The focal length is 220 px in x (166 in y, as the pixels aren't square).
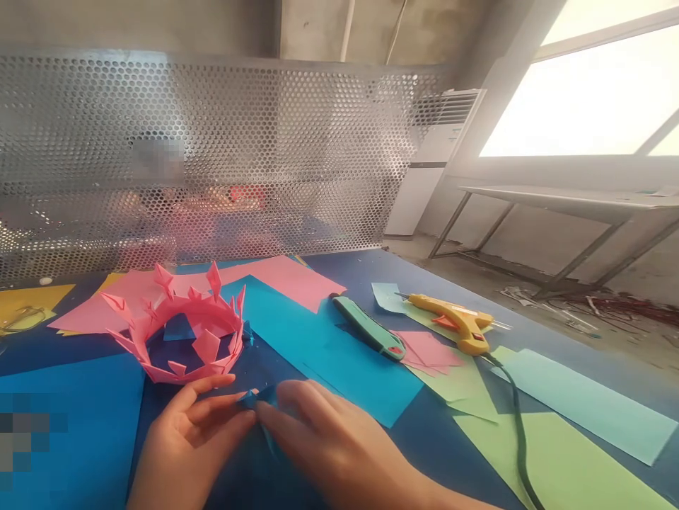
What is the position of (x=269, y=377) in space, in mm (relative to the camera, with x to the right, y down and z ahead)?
(-79, 197, 259)

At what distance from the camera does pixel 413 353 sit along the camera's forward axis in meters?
0.36

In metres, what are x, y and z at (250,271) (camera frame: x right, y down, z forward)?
(-0.185, 0.047, 0.458)

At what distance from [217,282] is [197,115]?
152.3 cm

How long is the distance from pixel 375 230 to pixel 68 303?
2.458 feet

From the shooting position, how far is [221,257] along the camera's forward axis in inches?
19.69

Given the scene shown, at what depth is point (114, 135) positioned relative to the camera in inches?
42.34

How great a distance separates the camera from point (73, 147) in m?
1.06

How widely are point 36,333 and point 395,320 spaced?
0.58 meters

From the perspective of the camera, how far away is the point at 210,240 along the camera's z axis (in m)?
0.54

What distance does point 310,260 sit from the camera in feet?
1.94

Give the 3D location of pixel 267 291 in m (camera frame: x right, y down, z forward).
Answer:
(-0.133, 0.095, 0.421)

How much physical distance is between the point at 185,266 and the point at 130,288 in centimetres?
13.5

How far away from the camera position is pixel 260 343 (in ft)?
1.00

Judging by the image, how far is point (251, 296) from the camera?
1.293 ft

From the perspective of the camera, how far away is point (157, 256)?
1.428ft
